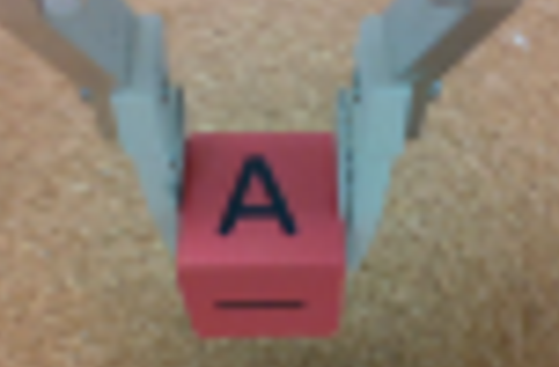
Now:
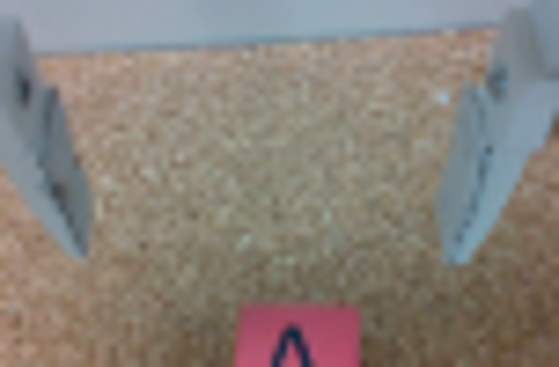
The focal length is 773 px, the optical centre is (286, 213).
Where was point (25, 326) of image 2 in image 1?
[121, 186]
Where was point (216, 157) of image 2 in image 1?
[304, 69]
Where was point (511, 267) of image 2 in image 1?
[556, 197]
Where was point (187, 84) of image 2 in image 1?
[286, 3]
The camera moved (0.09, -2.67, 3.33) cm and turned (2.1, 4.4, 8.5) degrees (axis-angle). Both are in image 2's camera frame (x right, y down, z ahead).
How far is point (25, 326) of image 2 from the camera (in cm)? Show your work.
In image 1: (121, 186)
Lens distortion: small
Without the rotation = (121, 186) rotated by (-2.1, -4.4, -8.5) degrees = (58, 244)
Shift in y = 244 − 326 = -82 px
Pixels from centre = 244 − 213 = 31 px
Depth = (focal length × move down − pixels from centre × move ahead) ÷ shift = (773 × (-2.67) − 31 × 3.33) ÷ (-82) = (-2063.91 − 103.23) ÷ (-82) = -2167.14 ÷ (-82) = 26.4 cm
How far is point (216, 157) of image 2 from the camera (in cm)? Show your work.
In image 1: (304, 69)
Lens distortion: small
Without the rotation = (304, 69) rotated by (-2.1, -4.4, -8.5) degrees = (226, 101)
Shift in y = 101 − 157 = -56 px
Pixels from centre = 101 − 213 = -112 px
Depth = (focal length × move down − pixels from centre × move ahead) ÷ shift = (773 × (-2.67) − (-112) × 3.33) ÷ (-56) = (-2063.91 − (-372.96)) ÷ (-56) = -1690.95 ÷ (-56) = 30.2 cm
